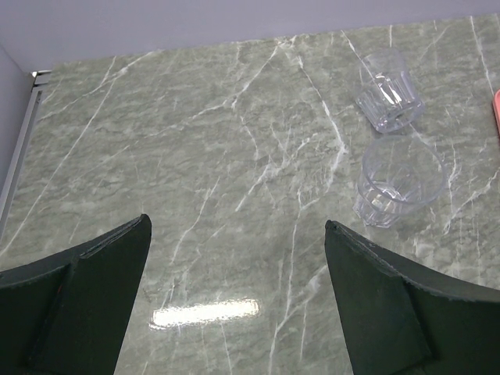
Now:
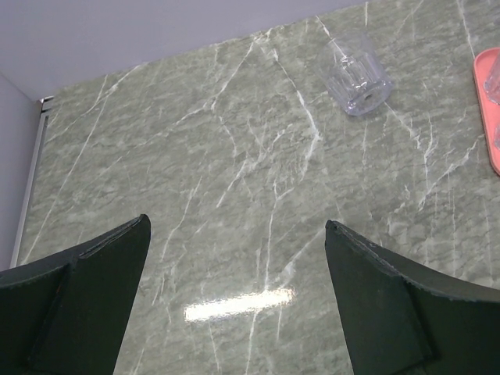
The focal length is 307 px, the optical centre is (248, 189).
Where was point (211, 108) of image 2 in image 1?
[231, 106]
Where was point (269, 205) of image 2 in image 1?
[293, 214]
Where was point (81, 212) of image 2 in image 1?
[78, 201]
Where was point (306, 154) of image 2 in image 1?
[332, 165]
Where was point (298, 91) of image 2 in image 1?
[323, 101]
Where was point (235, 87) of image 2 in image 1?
[258, 89]
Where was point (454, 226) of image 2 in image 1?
[478, 252]
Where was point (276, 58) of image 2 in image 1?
[300, 66]
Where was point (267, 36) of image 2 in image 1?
[292, 42]
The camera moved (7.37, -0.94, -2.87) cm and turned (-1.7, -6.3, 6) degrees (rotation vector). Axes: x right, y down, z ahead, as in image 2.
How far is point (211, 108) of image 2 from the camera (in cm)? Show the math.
In image 1: (231, 106)
Lens distortion: small
Corrected for the turn = (231, 106) rotated by (1.7, 6.3, -6) degrees = (256, 97)
Parallax in x = 256 - 211 = 45 px
Pixels from centre = 256 - 248 = 8 px
Depth = (focal length · move right - pixels from centre · move ahead) / parallax = (307 · 7.37 - 8 · (-2.87)) / 45 = (2262.59 - (-22.96)) / 45 = 2285.55 / 45 = 50.8 cm
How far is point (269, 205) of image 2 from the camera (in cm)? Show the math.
In image 1: (293, 214)
Lens distortion: small
Corrected for the turn = (293, 214) rotated by (1.7, 6.3, -6) degrees = (330, 199)
Parallax in x = 330 - 269 = 61 px
Pixels from centre = 330 - 248 = 82 px
Depth = (focal length · move right - pixels from centre · move ahead) / parallax = (307 · 7.37 - 82 · (-2.87)) / 61 = (2262.59 - (-235.34)) / 61 = 2497.93 / 61 = 40.9 cm
